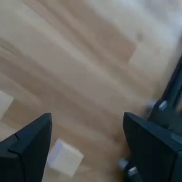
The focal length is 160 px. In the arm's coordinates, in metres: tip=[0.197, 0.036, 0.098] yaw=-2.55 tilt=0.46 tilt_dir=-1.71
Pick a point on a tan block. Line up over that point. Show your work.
Tan block: pixel (64, 156)
Where the gripper would land: (53, 102)
Error right in the picture ≈ 0.016 m
Error up in the picture ≈ -0.080 m
Picture right, in the arm's axes = (cos(yaw), sin(yaw)) = (cos(-2.55), sin(-2.55)) = (-0.830, -0.558)
Picture up, in the arm's axes = (-sin(yaw), cos(yaw)) = (0.558, -0.830)
Move = error right · picture right + error up · picture up = 0.016 · (-0.830, -0.558) + (-0.080) · (0.558, -0.830) = (-0.058, 0.057) m
Target = tip + move = (0.197, 0.036) + (-0.058, 0.057) = (0.139, 0.093) m
Length of the move = √((-0.058)² + 0.057²) = 0.081 m
Lined up already (within 0.02 m)? 0.081 ≥ 0.02, so no
